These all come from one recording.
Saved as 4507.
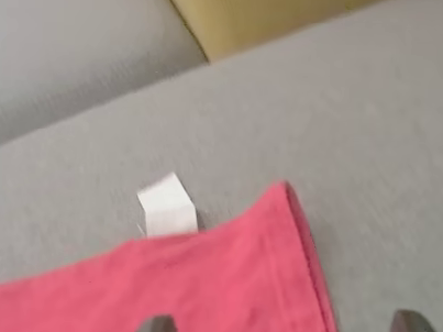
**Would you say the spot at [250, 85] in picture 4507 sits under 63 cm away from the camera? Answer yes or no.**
yes

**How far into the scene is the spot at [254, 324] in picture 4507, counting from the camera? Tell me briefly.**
Depth: 21.9 cm.

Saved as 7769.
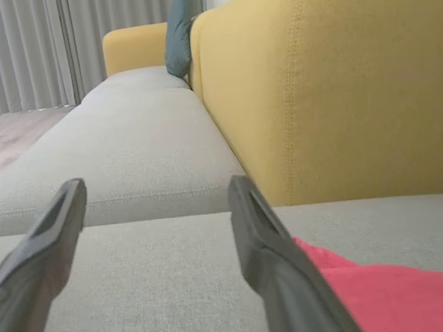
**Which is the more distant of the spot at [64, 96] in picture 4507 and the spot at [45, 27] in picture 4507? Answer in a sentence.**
The spot at [45, 27] in picture 4507 is deeper.

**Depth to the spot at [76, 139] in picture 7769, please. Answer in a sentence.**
The spot at [76, 139] in picture 7769 sits about 84.7 cm away.

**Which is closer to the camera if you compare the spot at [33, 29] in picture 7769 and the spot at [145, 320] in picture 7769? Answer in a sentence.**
The spot at [145, 320] in picture 7769 is closer to the camera.

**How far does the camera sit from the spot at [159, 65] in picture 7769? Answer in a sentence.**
It's 272.9 cm away.

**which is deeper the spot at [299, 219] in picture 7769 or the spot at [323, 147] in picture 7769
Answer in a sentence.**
The spot at [323, 147] in picture 7769 is the farther one.

